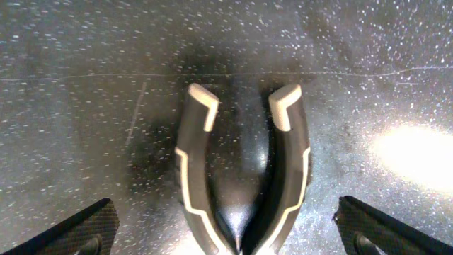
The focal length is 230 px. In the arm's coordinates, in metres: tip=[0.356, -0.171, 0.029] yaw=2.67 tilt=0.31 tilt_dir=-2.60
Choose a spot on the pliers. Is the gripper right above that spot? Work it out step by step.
Pliers: at (270, 226)
Going straight down, the gripper lands at: (218, 194)
Offset right in the image ≈ 0.022 m
Offset up in the image ≈ -0.007 m
Image right, in the arm's axes = (cos(yaw), sin(yaw)) = (cos(2.67), sin(2.67)) = (-0.891, 0.454)
Image up, in the arm's axes = (-sin(yaw), cos(yaw)) = (-0.454, -0.891)
Move = offset right × image right + offset up × image up = 0.022 × (-0.891, 0.454) + (-0.007) × (-0.454, -0.891) = (-0.016, 0.016) m
Target = tip + move = (0.356, -0.171) + (-0.016, 0.016) = (0.340, -0.155) m
Length of the move = √((-0.016)² + 0.016²) = 0.023 m
Lined up (within 0.02 m)? 0.023 ≥ 0.02, so no
